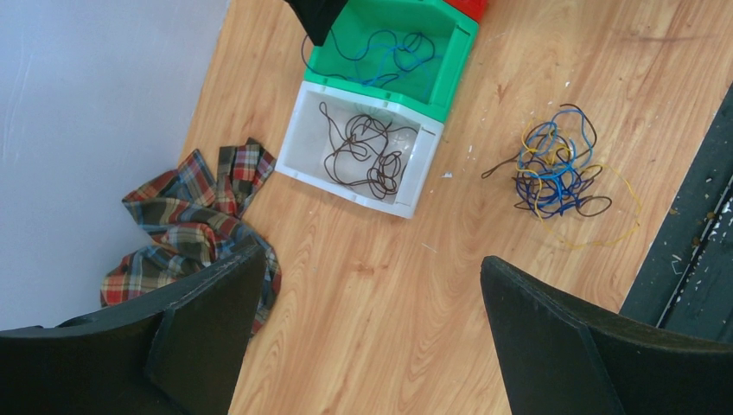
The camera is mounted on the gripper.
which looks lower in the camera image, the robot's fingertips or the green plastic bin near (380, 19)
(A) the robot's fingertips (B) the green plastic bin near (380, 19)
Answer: A
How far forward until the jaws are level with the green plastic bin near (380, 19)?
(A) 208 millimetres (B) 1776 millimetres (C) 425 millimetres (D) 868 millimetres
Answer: C
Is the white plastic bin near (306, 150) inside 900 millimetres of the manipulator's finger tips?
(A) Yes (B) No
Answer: A
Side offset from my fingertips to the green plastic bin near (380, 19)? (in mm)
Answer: 3 millimetres to the right
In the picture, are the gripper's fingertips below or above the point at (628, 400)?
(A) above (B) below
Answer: A
